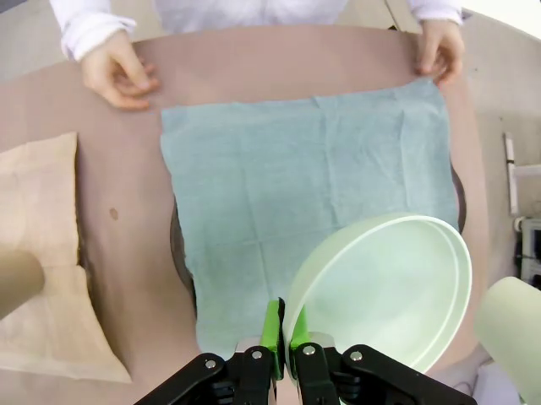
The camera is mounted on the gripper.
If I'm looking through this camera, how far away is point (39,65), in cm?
95.7 centimeters
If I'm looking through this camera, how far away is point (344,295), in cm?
16.5 centimeters
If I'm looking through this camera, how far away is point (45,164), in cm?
32.5 centimeters
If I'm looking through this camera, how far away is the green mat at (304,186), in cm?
40.3 centimeters
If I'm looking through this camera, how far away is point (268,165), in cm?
39.9 centimeters
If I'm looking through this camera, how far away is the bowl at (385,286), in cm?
16.8 centimeters
